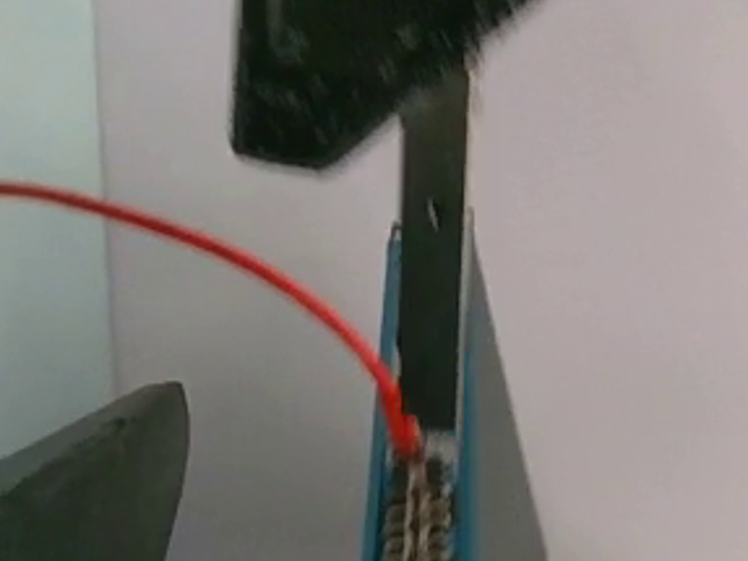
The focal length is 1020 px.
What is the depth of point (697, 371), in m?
0.706
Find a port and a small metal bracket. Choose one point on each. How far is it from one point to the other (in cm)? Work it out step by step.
Port: pixel (420, 525), depth ≈ 37.6 cm
Small metal bracket: pixel (439, 121), depth ≈ 11.6 cm
Difference across the image ≈ 12.1 cm
Depth difference = 37.6 - 11.6 = 26.0 cm
Distance = √(difference across the image² + depth difference²) = √(12.1² + 26.0²) = 28.7 cm
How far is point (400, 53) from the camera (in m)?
0.106
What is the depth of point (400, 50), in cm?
10.6
